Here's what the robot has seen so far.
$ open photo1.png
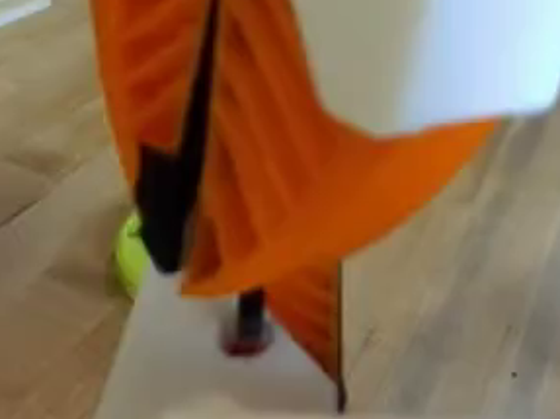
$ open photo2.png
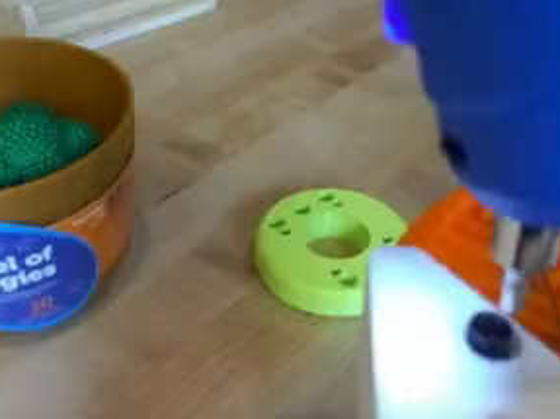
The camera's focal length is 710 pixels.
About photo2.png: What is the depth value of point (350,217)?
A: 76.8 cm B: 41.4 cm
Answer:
B
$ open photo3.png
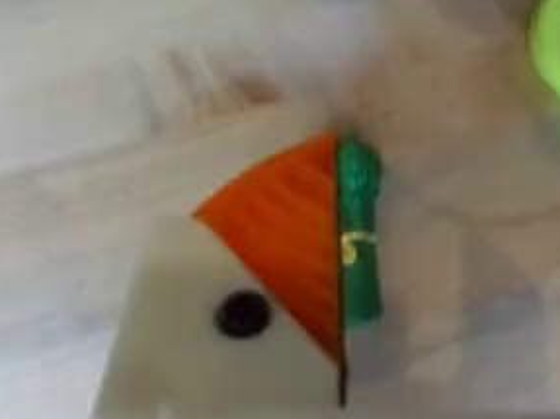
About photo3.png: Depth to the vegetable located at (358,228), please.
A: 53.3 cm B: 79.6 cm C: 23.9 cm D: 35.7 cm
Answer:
D
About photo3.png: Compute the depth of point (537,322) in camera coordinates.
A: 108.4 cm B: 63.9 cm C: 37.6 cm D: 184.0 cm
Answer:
C
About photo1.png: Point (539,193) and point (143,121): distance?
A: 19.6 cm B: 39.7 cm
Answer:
B
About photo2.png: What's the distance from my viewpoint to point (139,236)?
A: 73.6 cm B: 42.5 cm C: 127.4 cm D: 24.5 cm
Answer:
B
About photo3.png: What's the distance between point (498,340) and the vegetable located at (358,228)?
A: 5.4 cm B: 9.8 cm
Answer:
B
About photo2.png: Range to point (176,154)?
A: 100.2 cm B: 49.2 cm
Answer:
B
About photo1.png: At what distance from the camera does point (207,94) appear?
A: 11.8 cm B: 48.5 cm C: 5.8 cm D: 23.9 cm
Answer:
A
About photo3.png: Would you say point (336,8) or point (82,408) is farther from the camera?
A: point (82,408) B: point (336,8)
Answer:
B
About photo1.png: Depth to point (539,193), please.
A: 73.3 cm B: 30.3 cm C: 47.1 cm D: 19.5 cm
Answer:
C
